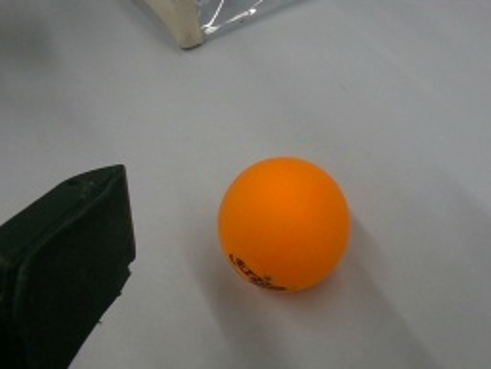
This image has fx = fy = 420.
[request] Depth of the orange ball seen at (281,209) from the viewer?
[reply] around 11.1 cm
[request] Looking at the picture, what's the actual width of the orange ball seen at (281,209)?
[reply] around 3.7 cm
